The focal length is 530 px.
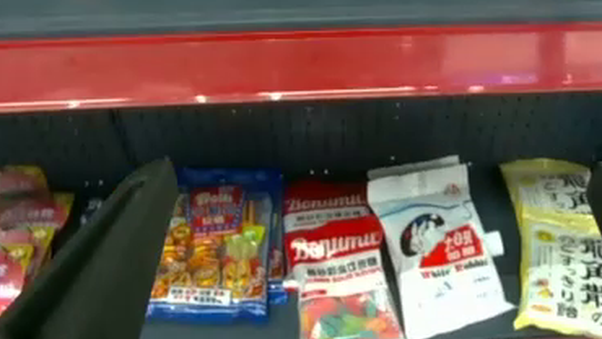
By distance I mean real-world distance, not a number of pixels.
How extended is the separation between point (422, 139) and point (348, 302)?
277mm

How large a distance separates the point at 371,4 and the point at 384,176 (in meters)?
0.460

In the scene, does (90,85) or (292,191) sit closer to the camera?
(90,85)

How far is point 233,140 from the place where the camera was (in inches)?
29.99

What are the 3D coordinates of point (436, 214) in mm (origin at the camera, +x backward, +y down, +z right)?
(-676, 59, 177)

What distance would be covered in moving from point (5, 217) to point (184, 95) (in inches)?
21.95

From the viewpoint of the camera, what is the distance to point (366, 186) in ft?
2.300

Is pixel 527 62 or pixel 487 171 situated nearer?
pixel 527 62

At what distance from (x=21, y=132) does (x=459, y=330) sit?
2.084ft

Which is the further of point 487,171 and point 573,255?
point 487,171

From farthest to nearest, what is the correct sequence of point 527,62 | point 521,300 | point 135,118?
point 135,118 > point 521,300 > point 527,62

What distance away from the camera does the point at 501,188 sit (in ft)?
2.518

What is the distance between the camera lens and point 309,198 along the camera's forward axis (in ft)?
2.508

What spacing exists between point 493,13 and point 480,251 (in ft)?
1.306

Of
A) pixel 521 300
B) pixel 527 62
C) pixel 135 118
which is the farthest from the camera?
pixel 135 118

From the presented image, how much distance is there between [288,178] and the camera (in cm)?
80.6

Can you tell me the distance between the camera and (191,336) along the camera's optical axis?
62.1cm

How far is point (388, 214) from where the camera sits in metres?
0.680

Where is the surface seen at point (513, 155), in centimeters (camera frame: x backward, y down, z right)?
(-78.9, -2.0, 32.3)

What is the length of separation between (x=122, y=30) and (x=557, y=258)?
571mm

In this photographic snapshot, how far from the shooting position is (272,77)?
327 mm

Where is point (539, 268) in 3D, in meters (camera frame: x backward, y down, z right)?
(-0.637, 0.124, 0.298)

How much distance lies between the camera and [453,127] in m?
0.754
